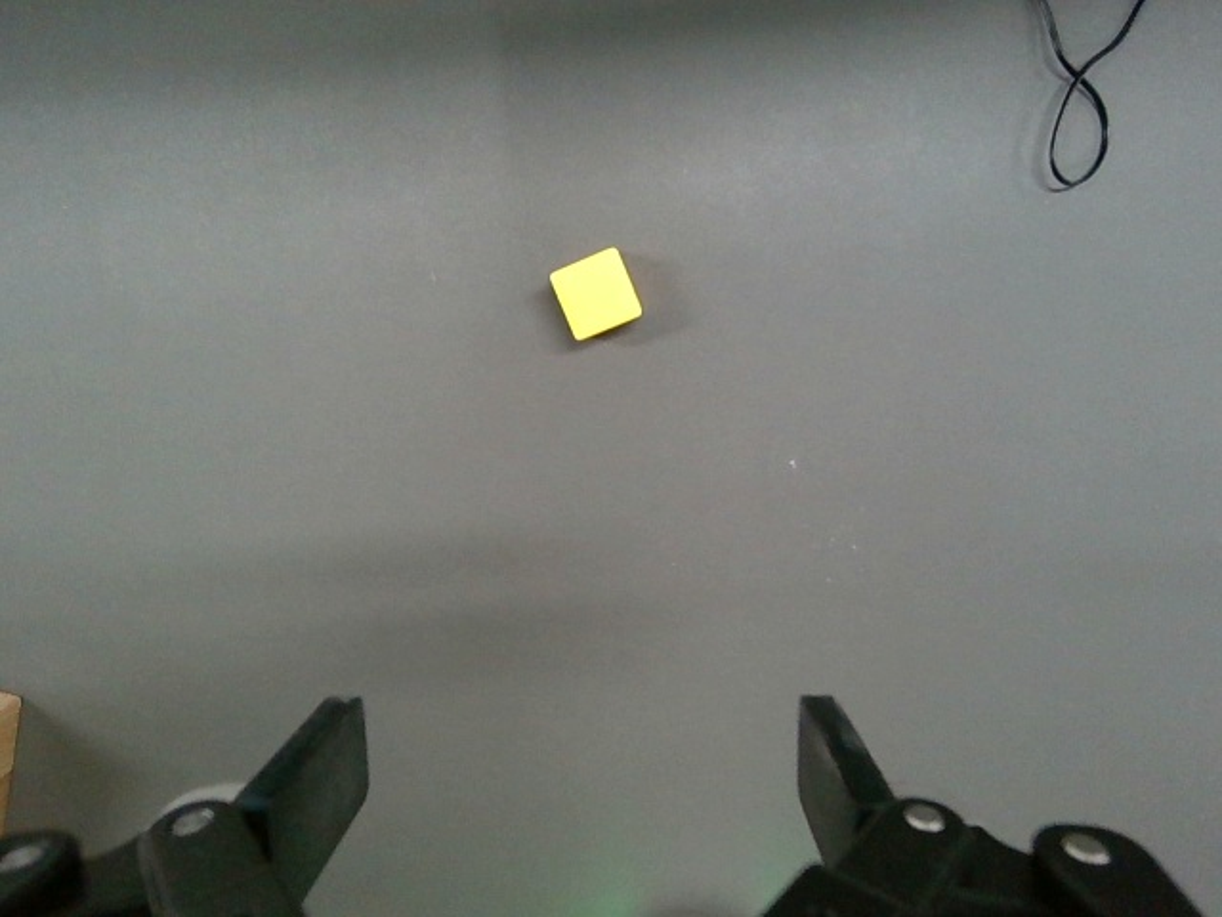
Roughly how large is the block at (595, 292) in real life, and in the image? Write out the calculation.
Physical span: about 5.0 cm
Opposite edges: (583, 261), (610, 330)
Apparent span = sqrt((610 - 583)^2 + (330 - 261)^2) = 74 px
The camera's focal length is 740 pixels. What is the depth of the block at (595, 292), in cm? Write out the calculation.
Distance from the camera = focal length * physical span / apparent span = 740 * 5.0 / 74 = 50.0 cm
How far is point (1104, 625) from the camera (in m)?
0.59
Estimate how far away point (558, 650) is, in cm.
61.6
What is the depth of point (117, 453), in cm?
59.3
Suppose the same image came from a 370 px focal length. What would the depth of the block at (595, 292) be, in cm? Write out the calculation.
Distance from the camera = focal length * physical span / apparent span = 370 * 5.0 / 74 = 25.0 cm
